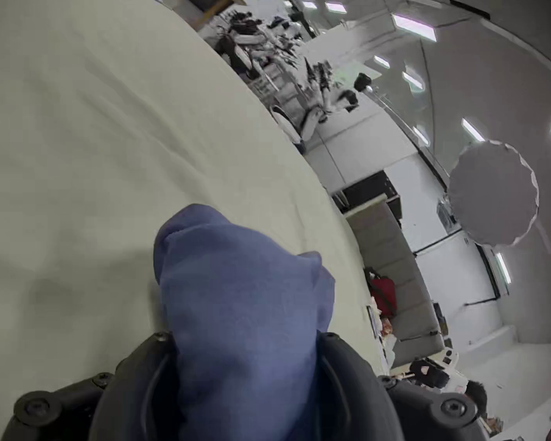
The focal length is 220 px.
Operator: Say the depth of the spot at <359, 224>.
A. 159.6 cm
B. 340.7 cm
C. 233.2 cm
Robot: A
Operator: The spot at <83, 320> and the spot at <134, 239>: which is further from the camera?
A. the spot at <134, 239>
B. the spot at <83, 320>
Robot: A
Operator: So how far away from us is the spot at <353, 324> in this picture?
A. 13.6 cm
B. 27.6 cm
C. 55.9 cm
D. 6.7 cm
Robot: C
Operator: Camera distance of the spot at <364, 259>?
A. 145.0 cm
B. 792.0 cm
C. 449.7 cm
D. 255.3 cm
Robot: A
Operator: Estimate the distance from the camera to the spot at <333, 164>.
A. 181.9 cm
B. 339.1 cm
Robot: B
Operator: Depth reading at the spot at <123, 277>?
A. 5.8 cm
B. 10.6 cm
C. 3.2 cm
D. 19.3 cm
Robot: B
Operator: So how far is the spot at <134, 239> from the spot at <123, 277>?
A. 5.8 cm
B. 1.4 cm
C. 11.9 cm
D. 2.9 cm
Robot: D
